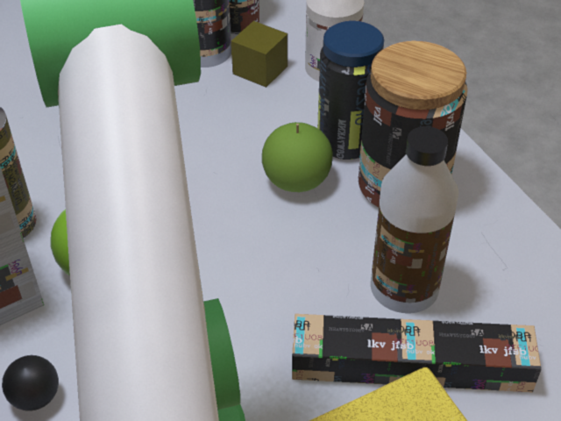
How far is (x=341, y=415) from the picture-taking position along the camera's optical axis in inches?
25.59

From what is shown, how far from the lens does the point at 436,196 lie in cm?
67.2

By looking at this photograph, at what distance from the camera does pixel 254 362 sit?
72.9cm

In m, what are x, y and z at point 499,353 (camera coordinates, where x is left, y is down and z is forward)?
(-0.171, 0.112, 0.693)

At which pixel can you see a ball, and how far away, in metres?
(30, 382), 0.671 metres

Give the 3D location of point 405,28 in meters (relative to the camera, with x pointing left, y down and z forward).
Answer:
(-0.328, -0.478, 2.328)

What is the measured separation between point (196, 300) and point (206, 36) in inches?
25.17

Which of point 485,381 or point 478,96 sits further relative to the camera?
point 478,96

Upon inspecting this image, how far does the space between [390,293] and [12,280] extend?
0.315 m

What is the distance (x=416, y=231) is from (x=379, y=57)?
0.176m

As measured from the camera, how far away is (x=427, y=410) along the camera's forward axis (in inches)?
25.70

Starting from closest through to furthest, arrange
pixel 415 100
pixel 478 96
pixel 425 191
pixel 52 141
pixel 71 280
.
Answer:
pixel 71 280
pixel 425 191
pixel 415 100
pixel 52 141
pixel 478 96

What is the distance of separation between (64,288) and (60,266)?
0.033 meters

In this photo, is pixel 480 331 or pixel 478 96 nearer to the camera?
pixel 480 331

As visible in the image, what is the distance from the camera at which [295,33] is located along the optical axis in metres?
1.048

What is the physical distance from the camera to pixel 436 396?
2.169 feet

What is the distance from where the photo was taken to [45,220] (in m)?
0.840

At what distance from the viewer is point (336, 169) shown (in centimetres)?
88.7
